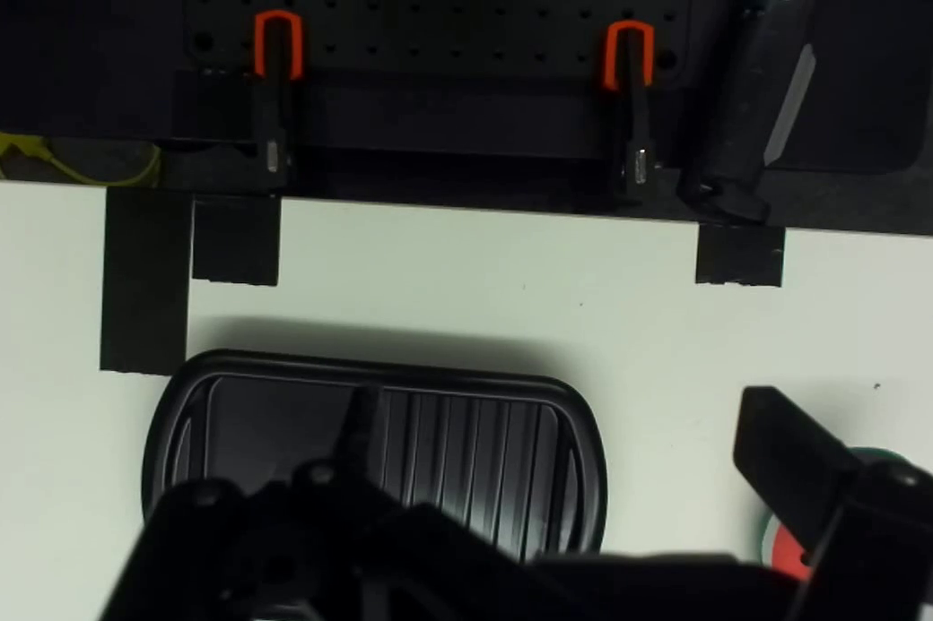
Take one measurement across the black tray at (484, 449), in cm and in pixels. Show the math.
Physical span ~ 25.2 cm
Opposite edges: (151, 426), (605, 476)
Span in the image = sqrt((605 - 151)**2 + (476 - 426)**2) = 457 px
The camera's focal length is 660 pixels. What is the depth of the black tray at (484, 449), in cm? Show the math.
Distance = focal length * physical span / span in the image = 660 * 25.2 / 457 = 36.4 cm
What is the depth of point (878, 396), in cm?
38.9
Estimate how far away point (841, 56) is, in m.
0.405
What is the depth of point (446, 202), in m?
0.435
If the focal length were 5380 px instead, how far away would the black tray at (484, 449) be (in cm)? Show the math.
Distance = focal length * physical span / span in the image = 5380 * 25.2 / 457 = 296.7 cm
